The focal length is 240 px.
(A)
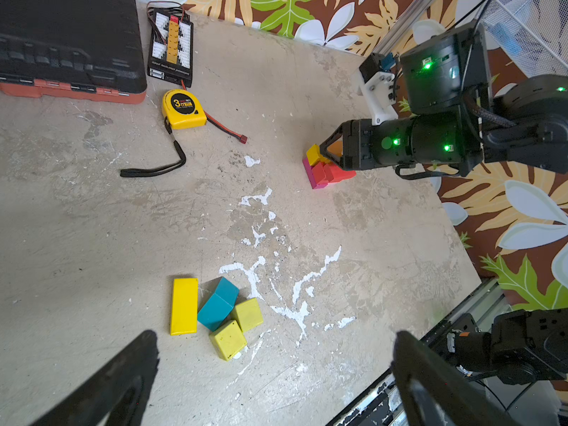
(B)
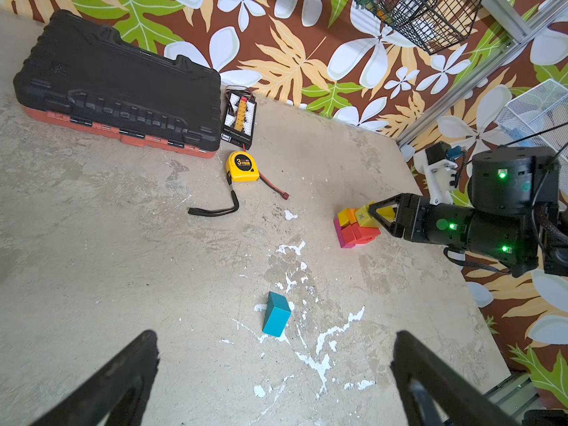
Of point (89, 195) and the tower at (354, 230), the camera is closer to point (89, 195).
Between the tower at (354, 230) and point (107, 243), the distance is 41.0 cm.
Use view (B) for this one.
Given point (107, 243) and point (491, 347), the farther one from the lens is point (491, 347).
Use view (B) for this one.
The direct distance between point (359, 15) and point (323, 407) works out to 71.3 cm.
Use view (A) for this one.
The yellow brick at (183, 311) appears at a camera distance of 27.5 cm.
